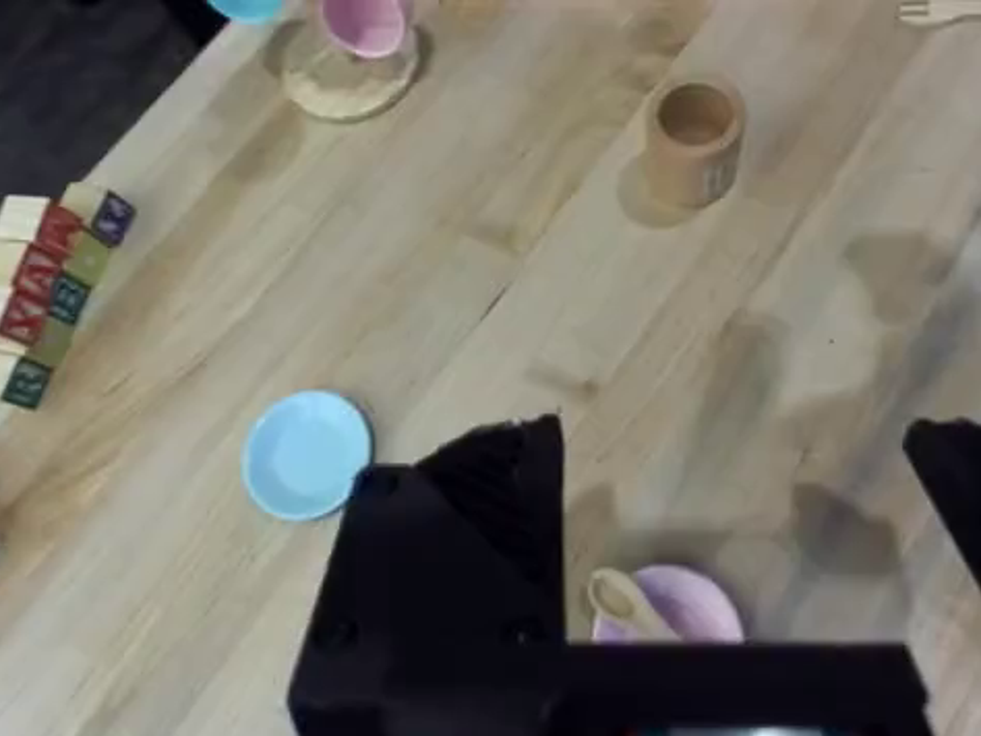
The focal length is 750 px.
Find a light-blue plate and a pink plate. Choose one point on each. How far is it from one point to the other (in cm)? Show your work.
Light-blue plate: at (311, 437), depth: about 46.0 cm
Pink plate: at (684, 592), depth: about 40.7 cm
Offset across the image: about 23.3 cm
Depth offset = 46.0 - 40.7 = 5.3 cm
Distance = sqrt(offset across the image^2 + depth offset^2) = sqrt(23.3^2 + 5.3^2) = 23.9 cm
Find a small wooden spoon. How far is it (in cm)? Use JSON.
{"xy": [619, 600], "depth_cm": 40.4}
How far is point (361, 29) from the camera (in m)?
0.49
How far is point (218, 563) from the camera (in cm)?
44.6
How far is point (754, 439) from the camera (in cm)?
43.7
